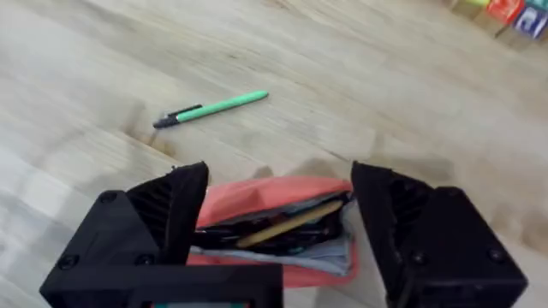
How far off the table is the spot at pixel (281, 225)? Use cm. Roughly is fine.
5

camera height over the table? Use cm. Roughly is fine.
37

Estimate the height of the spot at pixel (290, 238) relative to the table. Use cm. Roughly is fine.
4

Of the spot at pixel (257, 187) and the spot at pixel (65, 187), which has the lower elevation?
spot at pixel (65, 187)

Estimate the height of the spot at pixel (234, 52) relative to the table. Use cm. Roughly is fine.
0

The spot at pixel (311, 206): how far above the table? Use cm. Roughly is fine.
5

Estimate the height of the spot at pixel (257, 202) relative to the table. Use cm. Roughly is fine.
8

